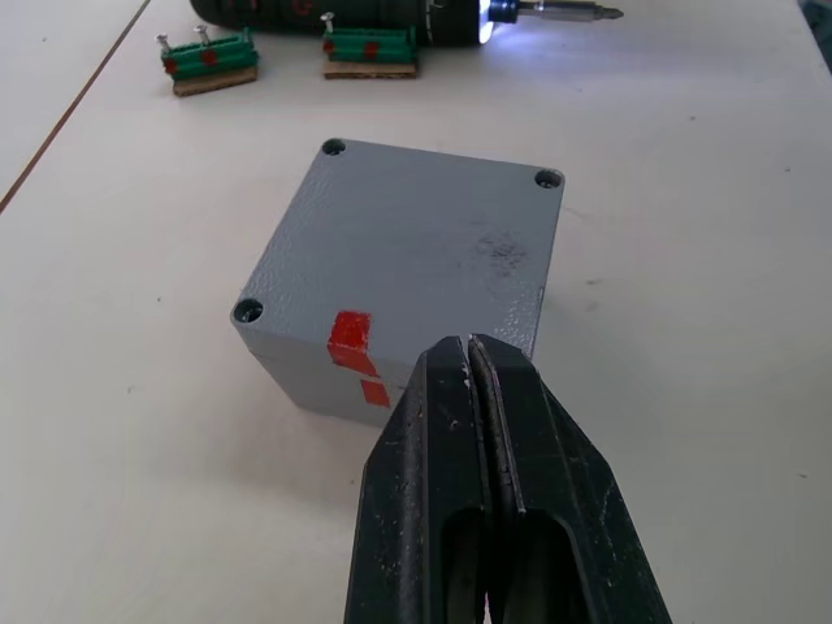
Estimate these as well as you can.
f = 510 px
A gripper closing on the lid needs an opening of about 0.075 m.
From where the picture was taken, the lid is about 0.140 m away.
